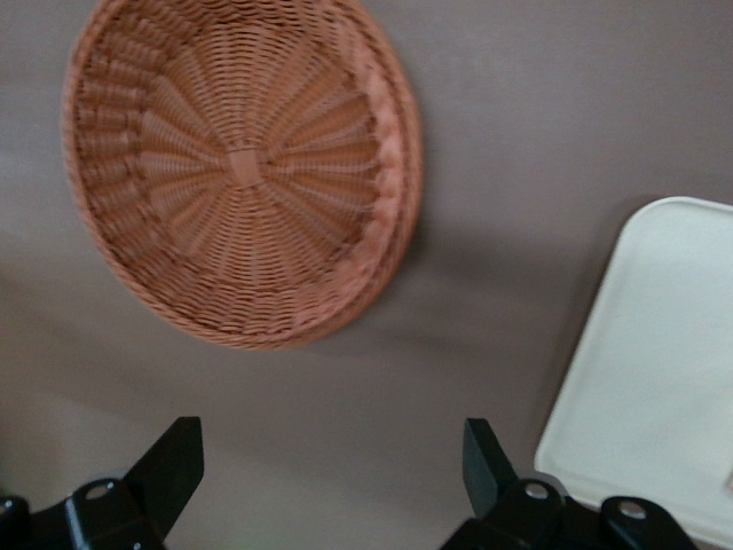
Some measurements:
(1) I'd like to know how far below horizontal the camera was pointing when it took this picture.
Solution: 69°
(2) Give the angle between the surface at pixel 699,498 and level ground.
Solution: 0°
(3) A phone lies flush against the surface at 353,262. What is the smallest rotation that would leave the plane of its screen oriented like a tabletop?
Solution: 57°
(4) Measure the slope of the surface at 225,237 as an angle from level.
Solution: 4°
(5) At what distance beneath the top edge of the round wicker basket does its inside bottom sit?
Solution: 2.0 inches
